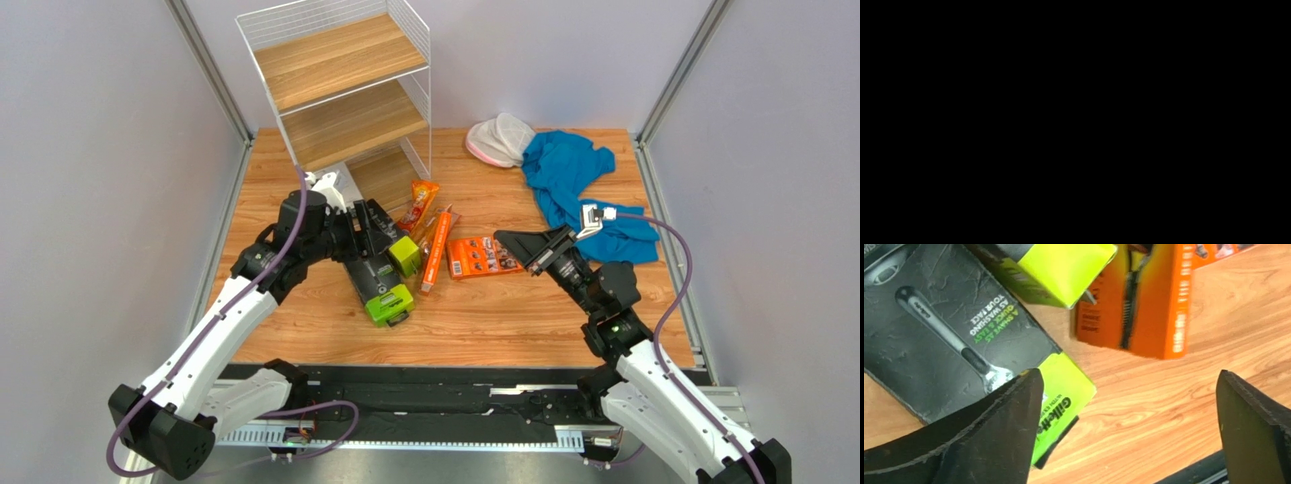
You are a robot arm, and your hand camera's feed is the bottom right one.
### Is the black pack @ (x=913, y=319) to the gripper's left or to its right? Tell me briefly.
Left, judging by the image.

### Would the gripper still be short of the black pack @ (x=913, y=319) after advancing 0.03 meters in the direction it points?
Yes

